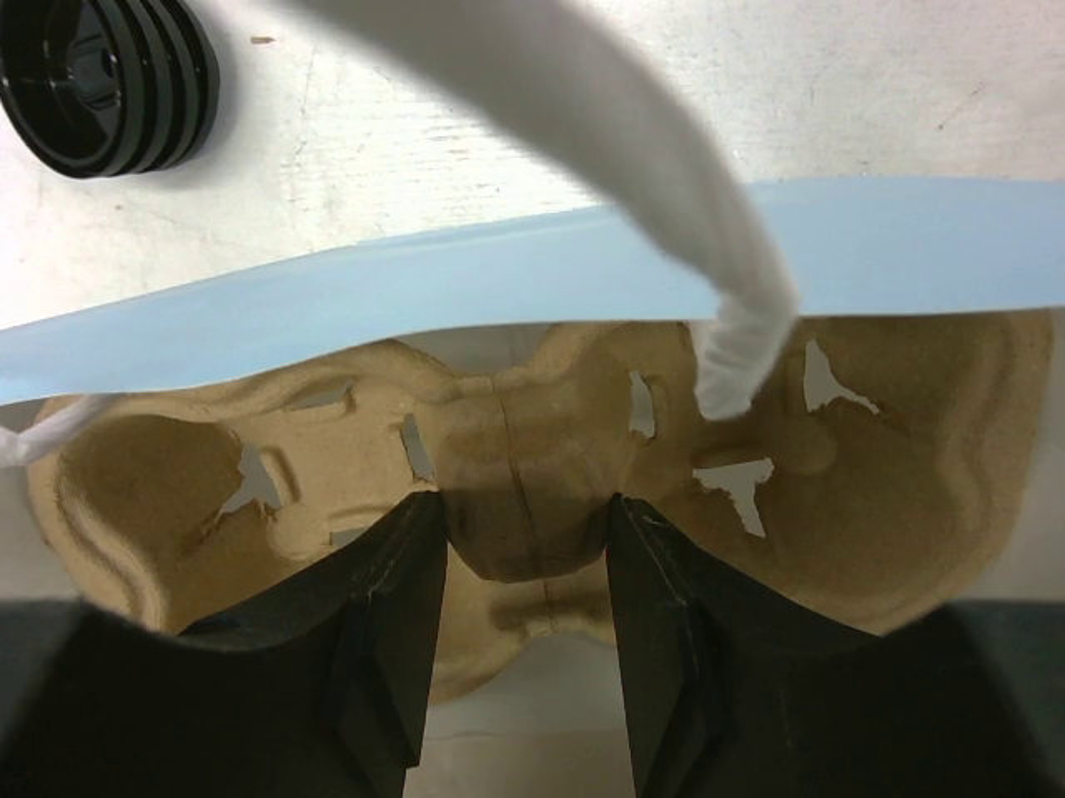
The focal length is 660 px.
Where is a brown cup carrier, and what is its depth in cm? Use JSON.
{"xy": [889, 499], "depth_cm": 15.2}
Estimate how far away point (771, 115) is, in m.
0.30
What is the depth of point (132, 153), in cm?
29.3
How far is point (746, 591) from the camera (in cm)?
8.8
